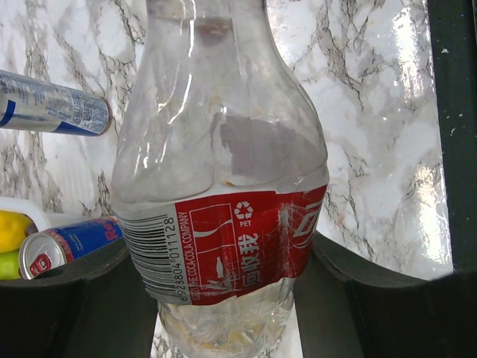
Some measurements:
How far off is the soda can at (x=33, y=104) from whoever took this picture in mm?
271 mm.
Estimate the red label at (x=246, y=240)'s real width, not how big it looks in the image. Use mm.
37 mm or so.
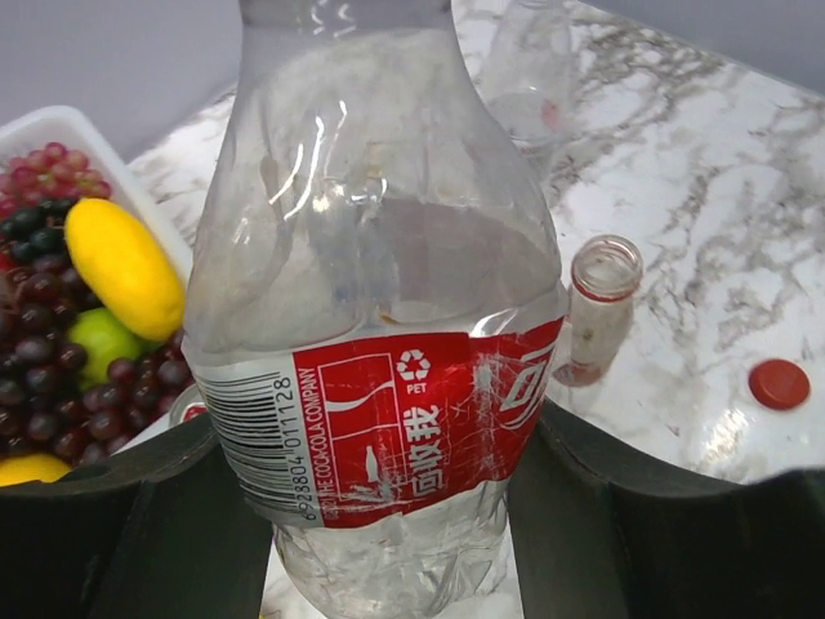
How far off is the red label at (x=417, y=418) from whoever took this picture in mm?
74 mm.
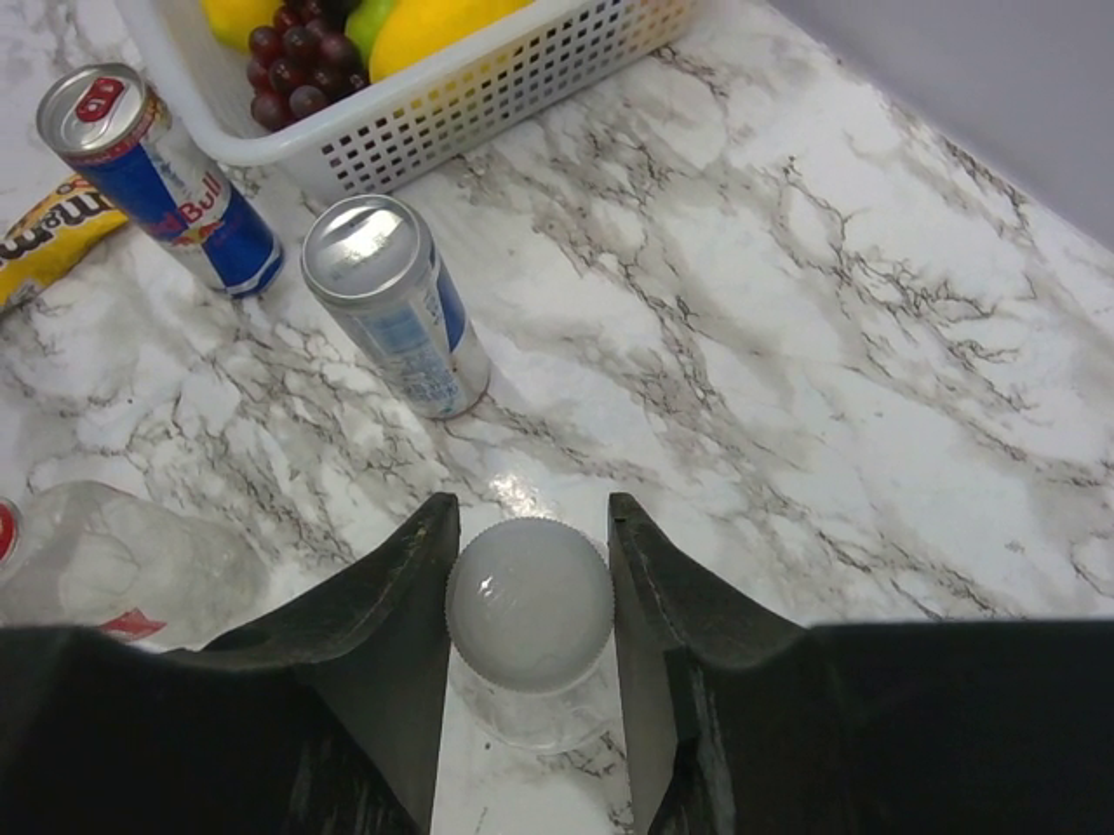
How far off is the soda can at (x=101, y=117) from whoever took this picture in mm?
302 mm.
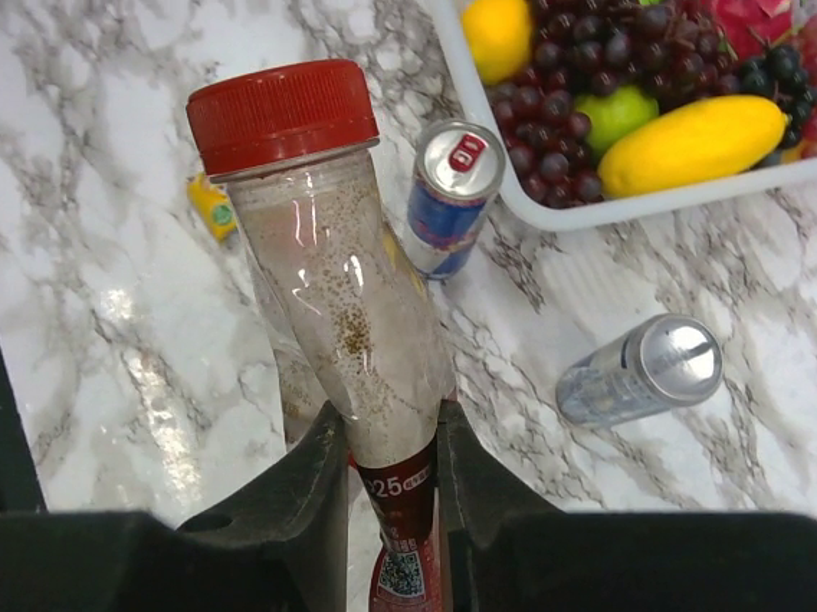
How far off is the bottle at (x=284, y=135) from whoever took this picture in mm?
110 mm.
